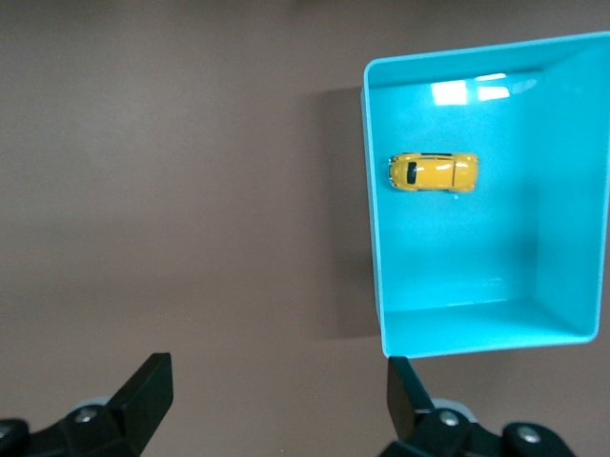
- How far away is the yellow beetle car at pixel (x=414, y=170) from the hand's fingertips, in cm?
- approximately 33.2 centimetres
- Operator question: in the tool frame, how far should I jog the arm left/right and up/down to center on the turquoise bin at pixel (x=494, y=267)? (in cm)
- right 26.7 centimetres, then down 2.9 centimetres
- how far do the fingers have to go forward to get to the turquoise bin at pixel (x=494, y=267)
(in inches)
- approximately 13.0 inches
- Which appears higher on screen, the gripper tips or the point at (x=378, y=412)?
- the gripper tips
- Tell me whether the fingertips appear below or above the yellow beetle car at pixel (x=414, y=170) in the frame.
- below
